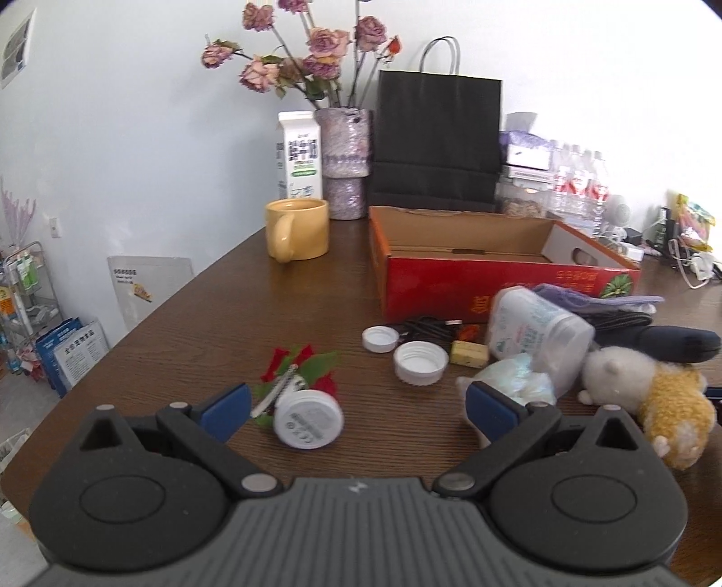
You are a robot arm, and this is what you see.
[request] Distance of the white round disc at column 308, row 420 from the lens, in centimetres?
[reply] Estimated at 18.7 cm.
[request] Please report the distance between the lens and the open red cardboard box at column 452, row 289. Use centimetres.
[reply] It's about 30.9 cm away.
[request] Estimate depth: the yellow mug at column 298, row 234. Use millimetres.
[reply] 463 mm or so.
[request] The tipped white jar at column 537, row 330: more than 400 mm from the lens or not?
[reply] No
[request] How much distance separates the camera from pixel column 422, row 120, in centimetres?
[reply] It's about 58.8 cm away.
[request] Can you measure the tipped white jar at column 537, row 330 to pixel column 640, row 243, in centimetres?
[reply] Around 75.8 cm, point to point.
